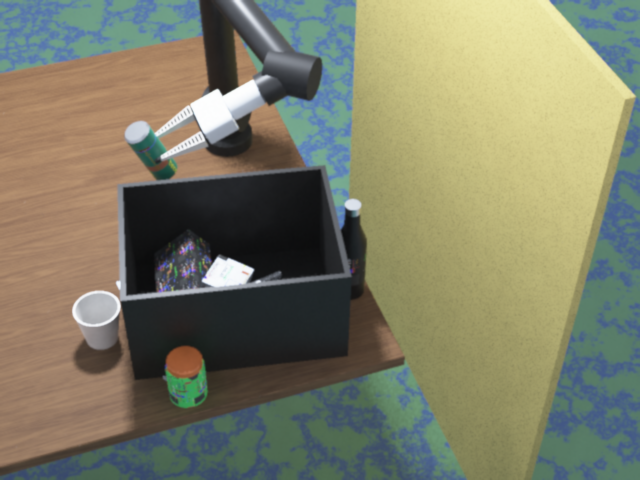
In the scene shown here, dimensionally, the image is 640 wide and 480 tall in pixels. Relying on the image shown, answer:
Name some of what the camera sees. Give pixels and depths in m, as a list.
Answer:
- can (150, 150): 2.032 m
- cup (97, 314): 2.040 m

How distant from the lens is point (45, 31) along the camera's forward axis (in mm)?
4395

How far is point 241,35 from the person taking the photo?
2.08 meters

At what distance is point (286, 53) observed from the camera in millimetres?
2036

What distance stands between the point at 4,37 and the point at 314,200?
269.2 centimetres

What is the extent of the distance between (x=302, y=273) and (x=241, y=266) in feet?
0.55

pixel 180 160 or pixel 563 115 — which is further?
pixel 180 160

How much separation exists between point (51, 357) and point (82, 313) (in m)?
0.10

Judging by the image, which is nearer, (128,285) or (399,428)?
(128,285)

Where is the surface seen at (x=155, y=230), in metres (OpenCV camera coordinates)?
(-0.326, -0.019, 2.109)

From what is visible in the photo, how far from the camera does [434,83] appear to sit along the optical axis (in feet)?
8.11

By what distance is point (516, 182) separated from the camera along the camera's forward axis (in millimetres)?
2173

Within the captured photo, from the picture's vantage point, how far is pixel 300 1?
15.006 feet

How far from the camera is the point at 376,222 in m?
3.15

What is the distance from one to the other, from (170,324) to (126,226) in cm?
24.3

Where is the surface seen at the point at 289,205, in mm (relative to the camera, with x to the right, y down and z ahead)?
(-61, -69, 2116)

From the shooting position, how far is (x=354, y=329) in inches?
81.16

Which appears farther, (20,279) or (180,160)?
(180,160)
